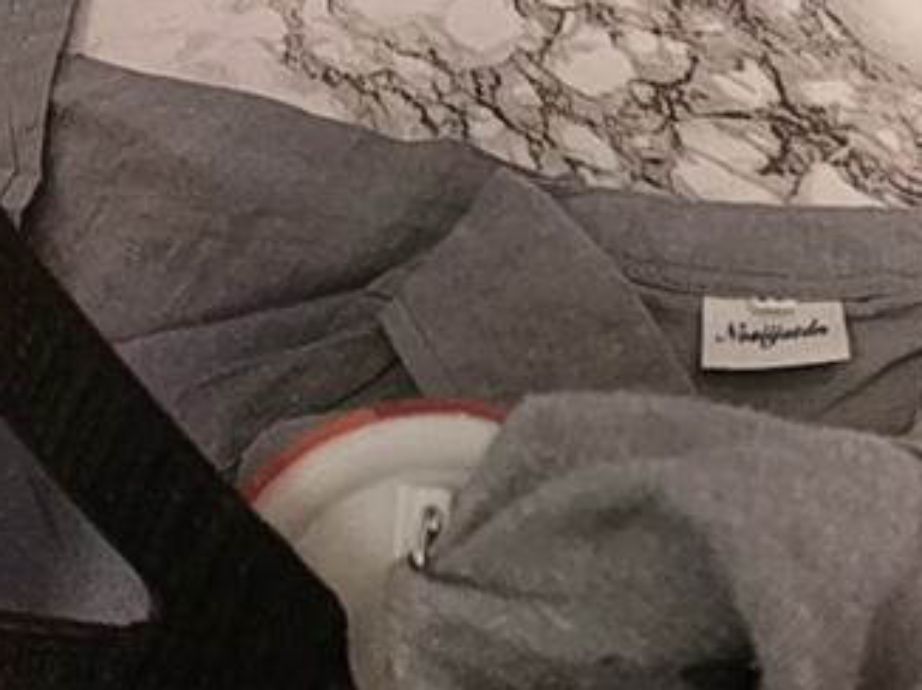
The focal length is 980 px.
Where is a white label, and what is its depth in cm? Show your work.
Location: (748, 335)
Opposite edges: (702, 333), (847, 333)
Span in pixels = 847 − 702 = 145 px
Physical span ≈ 3.3 cm
Distance from the camera = focal length × physical span / span in pixels = 980 × 3.3 / 145 = 22.3 cm
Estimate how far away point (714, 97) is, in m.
0.27
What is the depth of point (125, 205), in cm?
25.6
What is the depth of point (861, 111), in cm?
26.2
